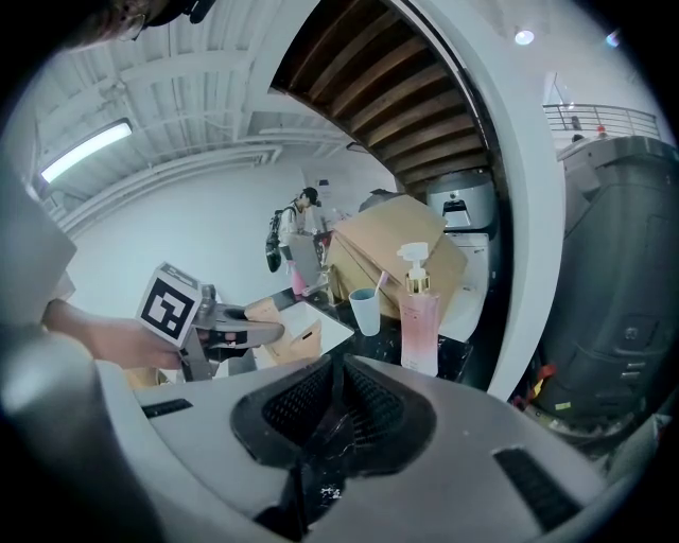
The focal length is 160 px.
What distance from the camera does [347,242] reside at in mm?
475

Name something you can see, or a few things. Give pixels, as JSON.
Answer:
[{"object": "tube lamp", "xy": [86, 150]}]

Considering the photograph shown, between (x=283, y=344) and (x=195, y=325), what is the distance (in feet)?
0.450

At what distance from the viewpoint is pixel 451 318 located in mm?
536

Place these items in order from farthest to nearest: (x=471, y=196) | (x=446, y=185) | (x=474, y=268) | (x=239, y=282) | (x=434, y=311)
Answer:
(x=239, y=282), (x=446, y=185), (x=471, y=196), (x=474, y=268), (x=434, y=311)

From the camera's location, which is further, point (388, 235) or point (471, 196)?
point (471, 196)

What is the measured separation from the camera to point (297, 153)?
2516 mm

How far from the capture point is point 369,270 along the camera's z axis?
1.554 ft

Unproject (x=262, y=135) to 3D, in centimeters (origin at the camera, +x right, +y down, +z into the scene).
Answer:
(-103.7, -186.4, 160.4)

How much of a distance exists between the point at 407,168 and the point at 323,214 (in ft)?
5.662

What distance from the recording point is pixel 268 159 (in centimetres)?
216.3

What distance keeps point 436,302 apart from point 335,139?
10.545 ft

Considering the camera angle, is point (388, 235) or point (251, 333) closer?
point (251, 333)

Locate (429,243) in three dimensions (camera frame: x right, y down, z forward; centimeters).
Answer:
(31.2, -11.0, 51.5)

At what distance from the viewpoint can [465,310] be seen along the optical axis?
55.7 cm

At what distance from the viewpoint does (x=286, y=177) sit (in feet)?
8.148

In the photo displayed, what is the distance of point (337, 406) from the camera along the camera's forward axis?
264mm

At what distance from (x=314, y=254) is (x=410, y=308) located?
890mm
